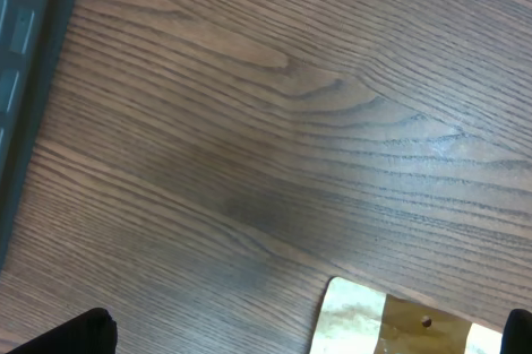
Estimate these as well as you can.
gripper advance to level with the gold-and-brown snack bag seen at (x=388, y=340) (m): 0.12
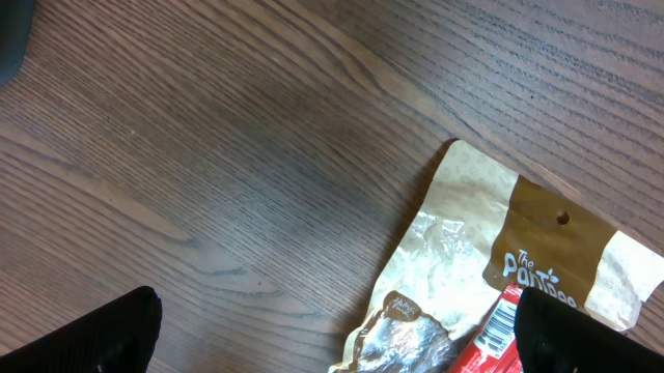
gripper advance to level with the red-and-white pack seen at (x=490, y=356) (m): 0.06
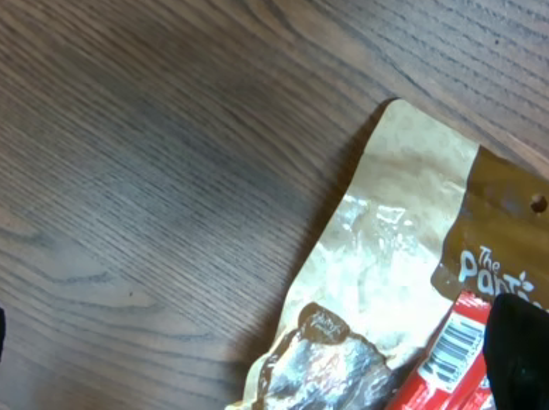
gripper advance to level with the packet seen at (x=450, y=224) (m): 0.09
